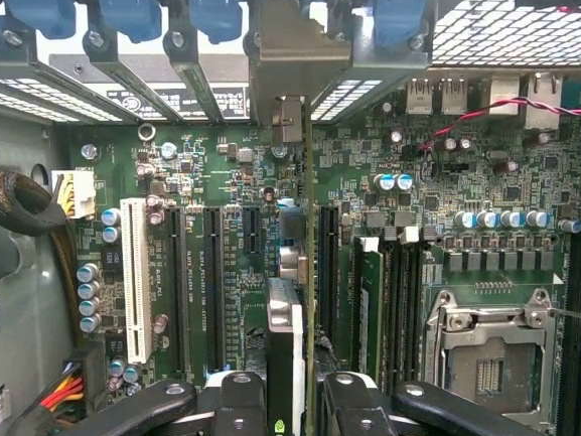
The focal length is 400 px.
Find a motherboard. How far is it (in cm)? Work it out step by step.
Location: (442, 243)
Edge pixels: (76, 235), (567, 269)
Size in the image = √((567 − 76)² + (269 − 235)²) = 492 px
Actual size ≈ 27.4 cm
Distance from the camera = focal length × actual size ÷ size in the image = 400 × 27.4 ÷ 492 = 22.3 cm
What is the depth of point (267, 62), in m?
0.103
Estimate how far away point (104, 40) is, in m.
0.099
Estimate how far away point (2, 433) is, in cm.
16.1
